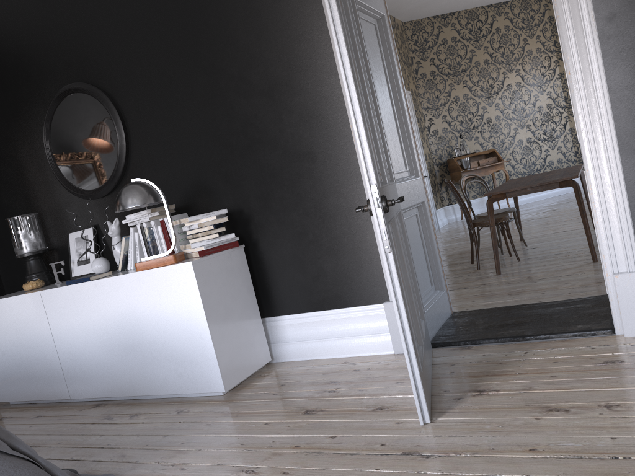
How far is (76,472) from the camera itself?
2.78m

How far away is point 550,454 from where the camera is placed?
1.97 meters

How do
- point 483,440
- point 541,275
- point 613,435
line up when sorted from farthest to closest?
point 541,275
point 483,440
point 613,435

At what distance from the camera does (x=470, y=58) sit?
10.6 m

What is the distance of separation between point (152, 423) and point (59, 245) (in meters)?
2.27

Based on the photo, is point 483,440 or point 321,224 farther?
point 321,224

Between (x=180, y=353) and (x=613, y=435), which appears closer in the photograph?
(x=613, y=435)

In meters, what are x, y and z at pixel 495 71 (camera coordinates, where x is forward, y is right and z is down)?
(10.67, 3.45, -3.44)

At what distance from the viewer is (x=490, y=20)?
10591 mm

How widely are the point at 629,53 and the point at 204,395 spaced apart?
3081 mm

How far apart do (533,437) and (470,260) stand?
3859 mm

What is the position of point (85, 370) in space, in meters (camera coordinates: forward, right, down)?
(3.97, -1.67, 0.88)

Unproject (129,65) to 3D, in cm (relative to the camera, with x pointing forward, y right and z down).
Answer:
(409, -140, -137)

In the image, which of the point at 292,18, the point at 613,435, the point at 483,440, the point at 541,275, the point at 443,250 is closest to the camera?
the point at 613,435

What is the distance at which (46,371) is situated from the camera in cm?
417

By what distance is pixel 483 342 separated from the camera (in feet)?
10.9

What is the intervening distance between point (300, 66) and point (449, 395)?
2.17 meters

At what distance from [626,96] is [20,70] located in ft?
14.8

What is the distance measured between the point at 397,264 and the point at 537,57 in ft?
32.7

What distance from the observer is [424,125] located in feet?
34.4

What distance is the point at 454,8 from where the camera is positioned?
10.3 m

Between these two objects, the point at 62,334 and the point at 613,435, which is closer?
the point at 613,435

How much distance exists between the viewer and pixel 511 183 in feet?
19.0
